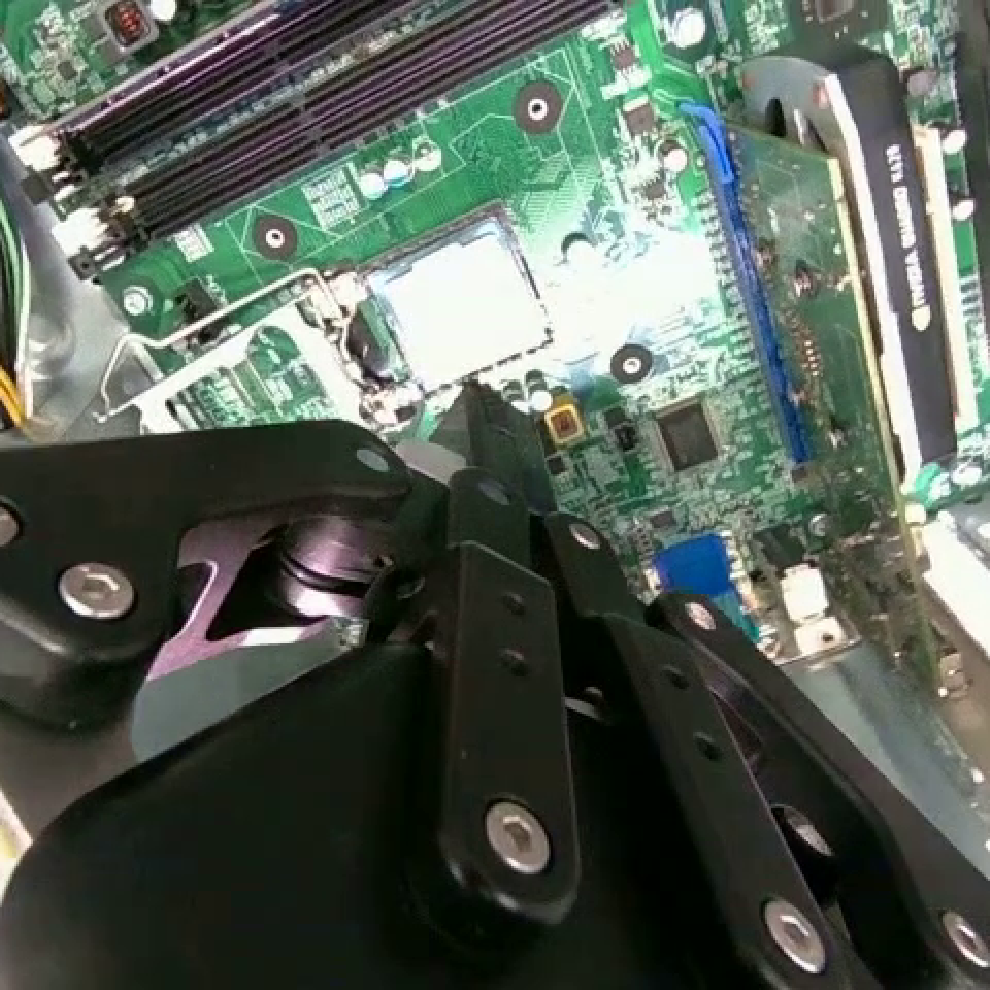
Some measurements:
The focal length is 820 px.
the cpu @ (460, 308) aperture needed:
4.0 centimetres
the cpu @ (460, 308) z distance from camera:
22.2 centimetres
